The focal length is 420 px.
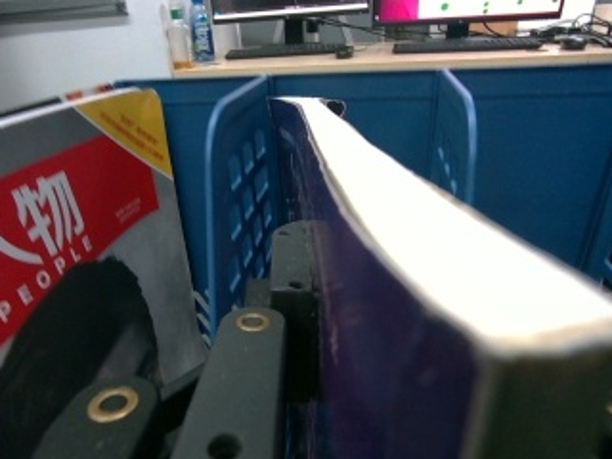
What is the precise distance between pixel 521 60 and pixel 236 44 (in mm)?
1150

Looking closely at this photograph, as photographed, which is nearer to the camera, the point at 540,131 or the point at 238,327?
the point at 238,327

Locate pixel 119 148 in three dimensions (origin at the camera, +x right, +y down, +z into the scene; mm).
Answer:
(-92, -40, 201)

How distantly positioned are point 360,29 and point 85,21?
3.130ft

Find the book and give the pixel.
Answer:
(383,316)

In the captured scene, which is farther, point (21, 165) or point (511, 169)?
point (511, 169)

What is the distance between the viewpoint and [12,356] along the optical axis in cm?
13.6

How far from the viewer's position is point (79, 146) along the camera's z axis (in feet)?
0.576

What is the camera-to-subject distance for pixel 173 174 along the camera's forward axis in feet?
0.770

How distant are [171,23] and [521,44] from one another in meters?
1.061

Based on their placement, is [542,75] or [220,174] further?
[542,75]

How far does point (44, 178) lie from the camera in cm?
15.6

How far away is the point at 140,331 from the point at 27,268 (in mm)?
82

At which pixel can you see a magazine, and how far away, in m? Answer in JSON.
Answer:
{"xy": [8, 266], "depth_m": 0.137}

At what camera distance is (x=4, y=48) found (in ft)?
4.286

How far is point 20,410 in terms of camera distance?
0.138 metres

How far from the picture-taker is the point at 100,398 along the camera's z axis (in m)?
0.063

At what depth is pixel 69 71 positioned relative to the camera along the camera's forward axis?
1.317 m

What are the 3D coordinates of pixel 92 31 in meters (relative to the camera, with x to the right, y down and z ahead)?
(-0.661, -0.613, 1.250)
